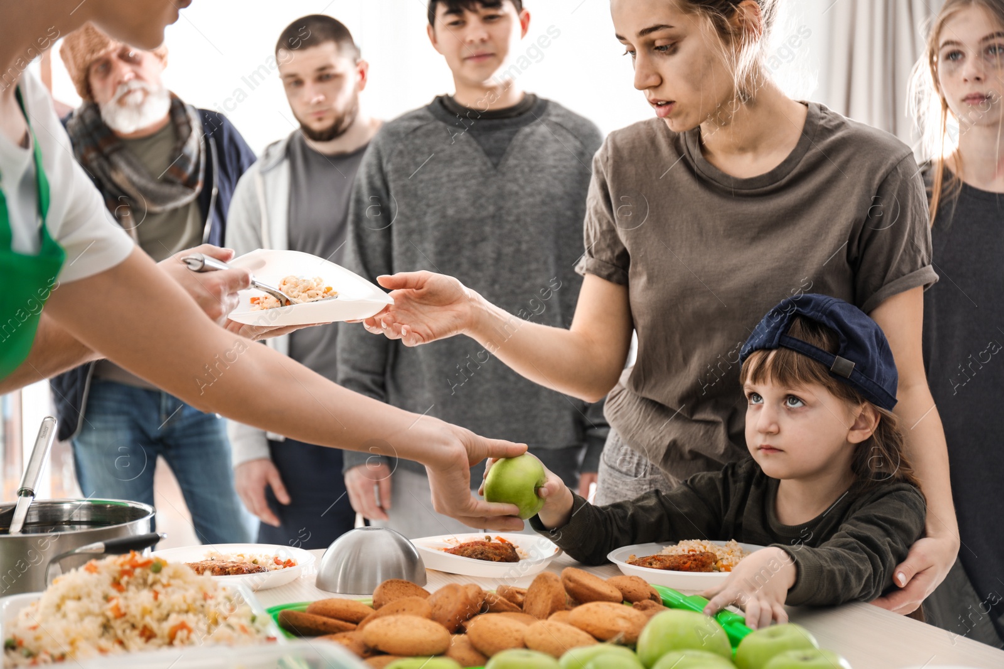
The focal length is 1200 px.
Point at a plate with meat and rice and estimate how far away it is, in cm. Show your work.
Position in the image: (243, 562)
Edges: (150, 553), (311, 566)
Span in the image = sqrt((311 - 150)^2 + (566 - 553)^2) = 162 px
Physical span ≈ 18.6 cm
Distance from the camera = focal length * physical span / span in the image = 1200 * 18.6 / 162 = 137.8 cm
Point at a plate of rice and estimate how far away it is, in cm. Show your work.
Position in the image: (306, 289)
Edges: (228, 263), (393, 301)
Span in the image = sqrt((393 - 228)^2 + (301 - 263)^2) = 169 px
Physical span ≈ 22.7 cm
Distance from the camera = focal length * physical span / span in the image = 1200 * 22.7 / 169 = 161.2 cm
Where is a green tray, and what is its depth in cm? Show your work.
Position in the image: (667, 594)
Edges: (265, 610), (743, 618)
Span in the image = sqrt((743 - 265)^2 + (618 - 610)^2) = 478 px
Physical span ≈ 47.0 cm
Distance from the camera = focal length * physical span / span in the image = 1200 * 47.0 / 478 = 118.0 cm
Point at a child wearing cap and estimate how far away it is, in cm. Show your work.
Position in the image: (789, 473)
Edges: (587, 563), (895, 391)
Span in the image = sqrt((895 - 587)^2 + (563 - 391)^2) = 353 px
Physical span ≈ 44.4 cm
Distance from the camera = focal length * physical span / span in the image = 1200 * 44.4 / 353 = 150.9 cm
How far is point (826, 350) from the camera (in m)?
1.51
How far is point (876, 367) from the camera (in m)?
1.49
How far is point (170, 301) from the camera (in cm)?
116.3
